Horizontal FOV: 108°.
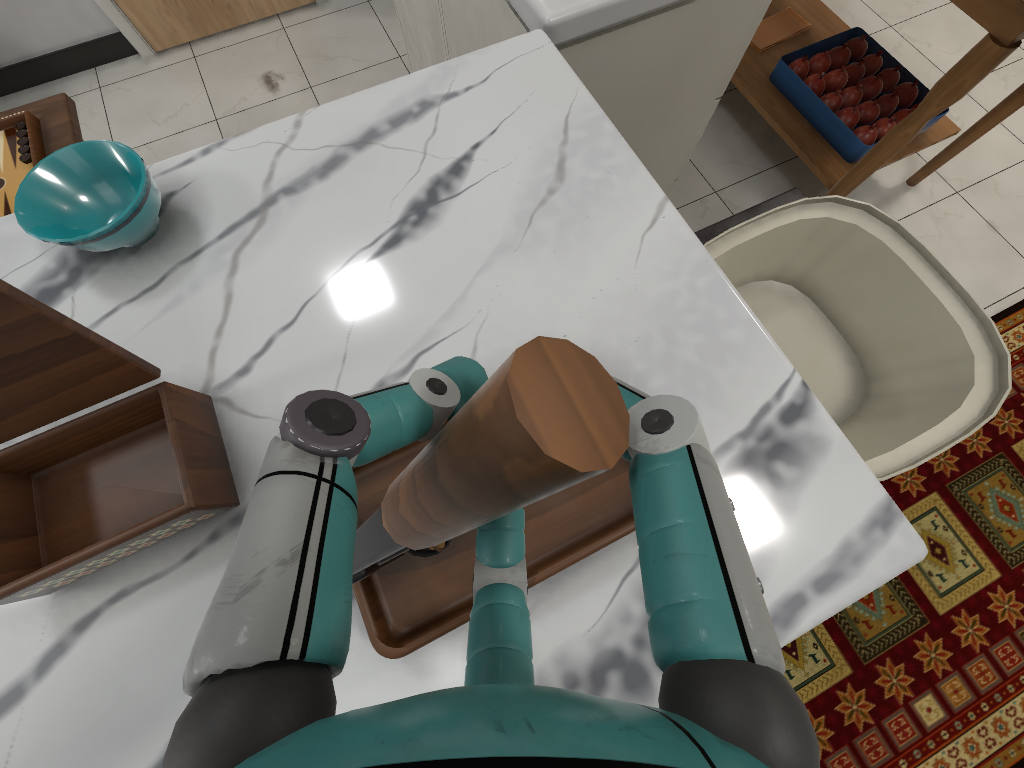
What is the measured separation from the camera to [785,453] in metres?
0.33

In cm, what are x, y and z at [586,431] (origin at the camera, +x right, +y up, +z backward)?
(1.2, -0.8, -6.2)

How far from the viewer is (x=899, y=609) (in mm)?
1084

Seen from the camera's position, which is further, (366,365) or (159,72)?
(159,72)

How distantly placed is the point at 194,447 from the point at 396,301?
8.24 inches

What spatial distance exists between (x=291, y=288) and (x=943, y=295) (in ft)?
2.58

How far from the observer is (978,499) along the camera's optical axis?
1168 millimetres

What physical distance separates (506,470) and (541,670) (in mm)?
306

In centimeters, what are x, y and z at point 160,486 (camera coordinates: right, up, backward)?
(-30.3, -8.8, -32.1)

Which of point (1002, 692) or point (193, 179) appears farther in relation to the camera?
point (1002, 692)

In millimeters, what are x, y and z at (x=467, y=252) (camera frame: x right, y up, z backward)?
(-47, 139, -394)

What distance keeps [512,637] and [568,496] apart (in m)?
0.23

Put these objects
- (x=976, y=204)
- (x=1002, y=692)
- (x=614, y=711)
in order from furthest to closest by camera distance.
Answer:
(x=976, y=204)
(x=1002, y=692)
(x=614, y=711)

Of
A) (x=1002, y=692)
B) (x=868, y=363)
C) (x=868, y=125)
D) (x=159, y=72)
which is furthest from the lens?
(x=159, y=72)

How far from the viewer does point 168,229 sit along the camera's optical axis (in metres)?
0.41

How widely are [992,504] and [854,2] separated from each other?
92.21 inches

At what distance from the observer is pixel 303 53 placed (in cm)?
175.3

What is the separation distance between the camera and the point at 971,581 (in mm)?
1103

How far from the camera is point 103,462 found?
0.33m

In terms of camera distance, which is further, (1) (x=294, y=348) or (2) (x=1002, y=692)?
(2) (x=1002, y=692)

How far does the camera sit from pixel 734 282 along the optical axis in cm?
59.5

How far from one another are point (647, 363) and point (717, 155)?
5.560 feet

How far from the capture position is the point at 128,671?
290 mm
